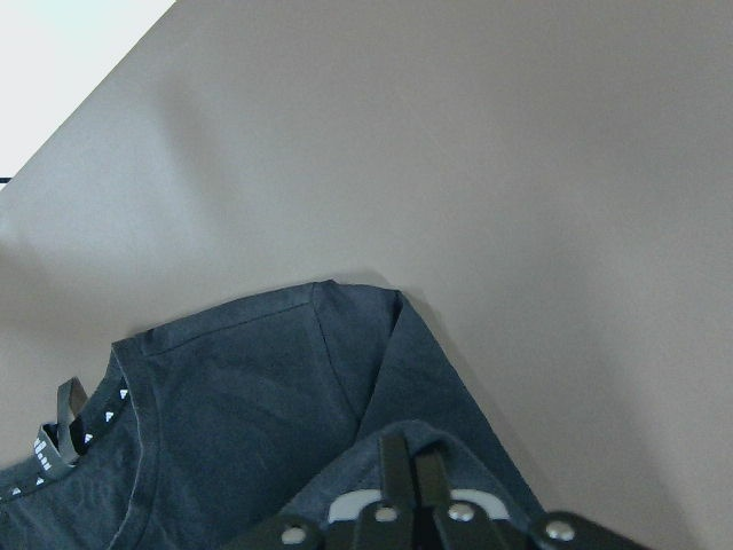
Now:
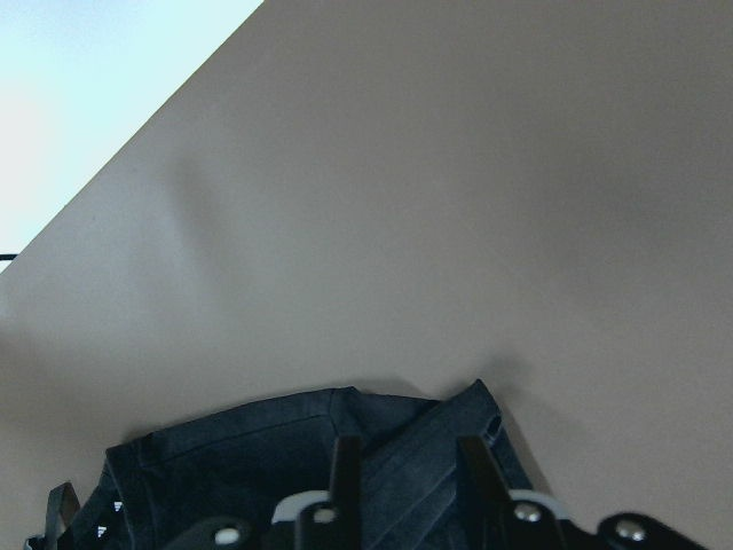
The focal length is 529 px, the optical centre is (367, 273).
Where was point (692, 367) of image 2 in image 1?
[613, 250]
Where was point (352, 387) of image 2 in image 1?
[331, 280]
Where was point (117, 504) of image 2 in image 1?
[123, 392]
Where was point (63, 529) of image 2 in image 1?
[73, 418]
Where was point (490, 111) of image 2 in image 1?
[451, 34]
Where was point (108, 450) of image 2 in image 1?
[113, 344]
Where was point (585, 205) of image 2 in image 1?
[532, 118]
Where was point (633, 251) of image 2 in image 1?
[570, 156]
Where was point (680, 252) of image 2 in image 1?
[609, 156]
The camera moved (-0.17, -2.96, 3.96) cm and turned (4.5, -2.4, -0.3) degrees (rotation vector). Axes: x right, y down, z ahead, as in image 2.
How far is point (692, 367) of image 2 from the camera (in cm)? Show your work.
In image 1: (613, 250)
Lens distortion: small
With the camera's turn undone = (613, 250) rotated by (-4.5, 2.4, 0.3) degrees = (640, 293)
Disparity in y = 293 - 367 = -74 px
Pixels from centre = 293 - 273 = 20 px
Depth = (focal length * move down - pixels from centre * move ahead) / disparity = (529 * (-2.96) - 20 * 3.96) / (-74) = (-1565.84 - 79.2) / (-74) = -1645.04 / (-74) = 22.2 cm
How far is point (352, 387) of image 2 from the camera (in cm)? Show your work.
In image 1: (331, 280)
Lens distortion: small
With the camera's turn undone = (331, 280) rotated by (-4.5, 2.4, 0.3) degrees = (353, 322)
Disparity in y = 322 - 387 = -65 px
Pixels from centre = 322 - 273 = 49 px
Depth = (focal length * move down - pixels from centre * move ahead) / disparity = (529 * (-2.96) - 49 * 3.96) / (-65) = (-1565.84 - 194.04) / (-65) = -1759.88 / (-65) = 27.1 cm
